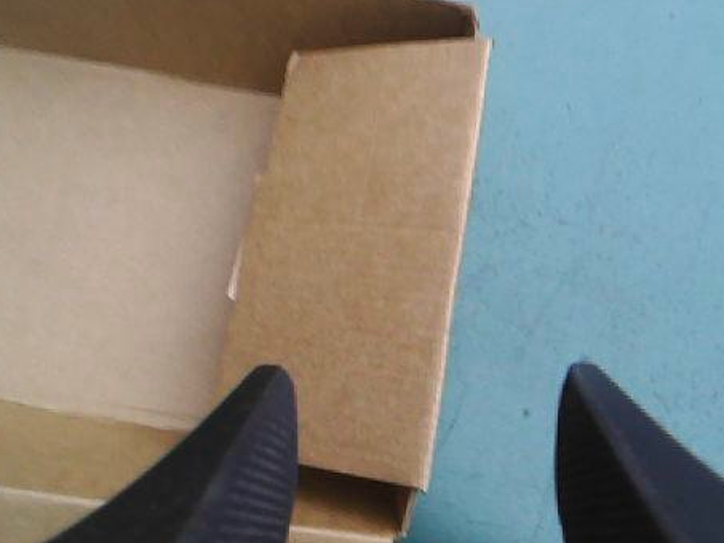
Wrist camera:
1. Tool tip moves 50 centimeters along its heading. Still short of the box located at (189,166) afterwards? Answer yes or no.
No
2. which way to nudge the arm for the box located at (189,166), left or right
Easy: left.
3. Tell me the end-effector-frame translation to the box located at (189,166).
Move the gripper 11.5 centimeters to the left, 4.5 centimeters down and 27.6 centimeters forward.
